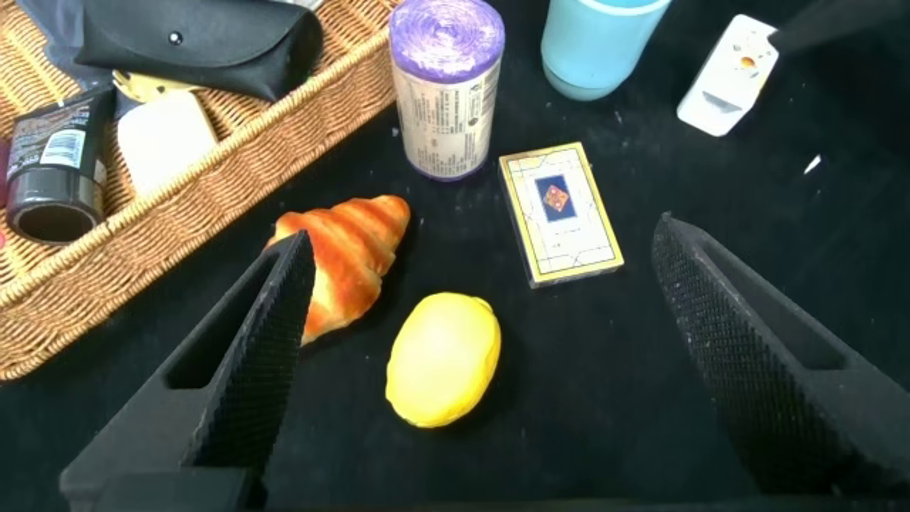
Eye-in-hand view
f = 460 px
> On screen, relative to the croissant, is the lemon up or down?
Down.
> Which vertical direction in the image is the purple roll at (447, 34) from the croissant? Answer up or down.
Up.
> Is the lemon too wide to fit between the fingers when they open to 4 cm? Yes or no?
Yes.
